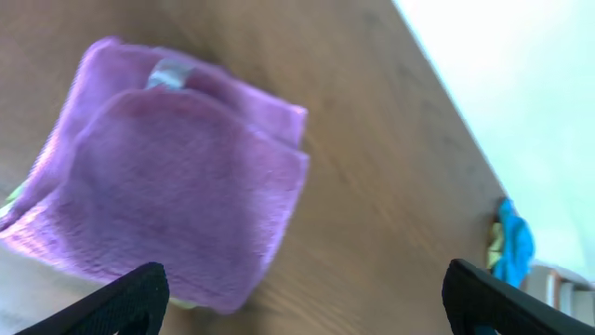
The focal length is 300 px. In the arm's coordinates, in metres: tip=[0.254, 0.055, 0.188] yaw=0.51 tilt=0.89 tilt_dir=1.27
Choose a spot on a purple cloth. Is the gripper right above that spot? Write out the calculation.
Purple cloth: at (177, 205)
Going straight down, the gripper lands at: (157, 234)
Error right in the picture ≈ 0.011 m
Error up in the picture ≈ 0.020 m
Picture right, in the arm's axes = (cos(yaw), sin(yaw)) = (cos(0.51), sin(0.51)) = (0.873, 0.488)
Picture up, in the arm's axes = (-sin(yaw), cos(yaw)) = (-0.488, 0.873)
Move = error right · picture right + error up · picture up = 0.011 · (0.873, 0.488) + 0.020 · (-0.488, 0.873) = (0.000, 0.023) m
New position = tip + move = (0.254, 0.055) + (0.000, 0.023) = (0.254, 0.078) m
Length of the move = √(0.000² + 0.023²) = 0.023 m
Lined up (within 0.02 m)? 0.023 ≥ 0.02, so no
